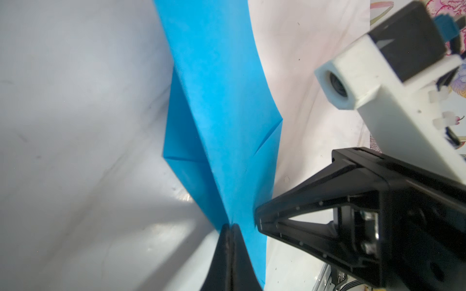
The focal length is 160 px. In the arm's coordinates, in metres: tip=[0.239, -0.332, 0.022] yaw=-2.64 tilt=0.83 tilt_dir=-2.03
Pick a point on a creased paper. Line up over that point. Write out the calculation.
Creased paper: at (221, 100)
Where the gripper would land: (214, 226)
Error right in the picture ≈ -0.008 m, ignoring height (the point only appears right of the landing spot because of the viewpoint)
Error up in the picture ≈ 0.071 m
Picture right, in the arm's axes = (cos(yaw), sin(yaw)) = (cos(-2.64), sin(-2.64)) = (-0.877, -0.481)
Picture up, in the arm's axes = (-sin(yaw), cos(yaw)) = (0.481, -0.877)
Move = error right · picture right + error up · picture up = -0.008 · (-0.877, -0.481) + 0.071 · (0.481, -0.877) = (0.041, -0.058) m
New position = tip + move = (0.239, -0.332) + (0.041, -0.058) = (0.280, -0.390) m
Distance to move = √(0.041² + (-0.058)²) = 0.071 m
Lined up to begin with (within 0.02 m)? 0.071 ≥ 0.02, so no
